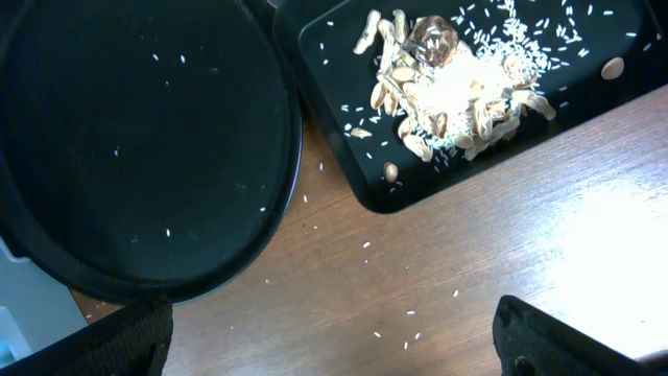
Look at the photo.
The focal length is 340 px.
Am I, at my fingertips, closer than 300 millimetres to the black tray at <337, 84>?
Answer: yes
